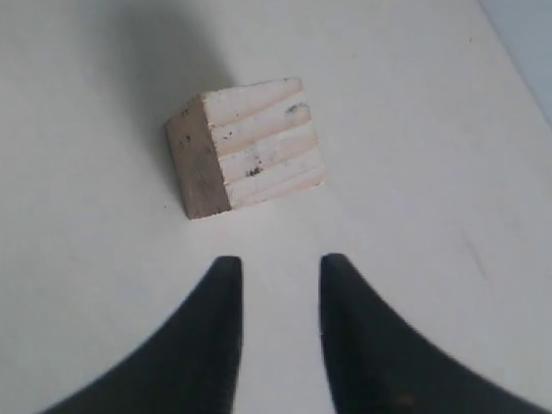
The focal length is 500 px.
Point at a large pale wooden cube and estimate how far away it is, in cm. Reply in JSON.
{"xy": [242, 142], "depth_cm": 20.3}
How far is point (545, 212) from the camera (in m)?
0.370
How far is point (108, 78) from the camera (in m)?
0.233
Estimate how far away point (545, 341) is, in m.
0.341
